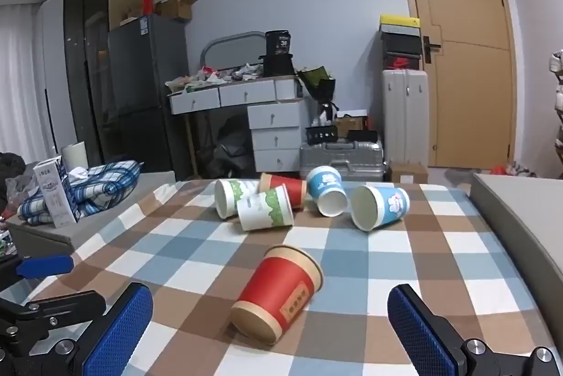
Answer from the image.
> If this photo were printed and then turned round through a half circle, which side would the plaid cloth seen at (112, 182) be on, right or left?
right
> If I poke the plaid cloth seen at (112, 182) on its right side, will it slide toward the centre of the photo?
no
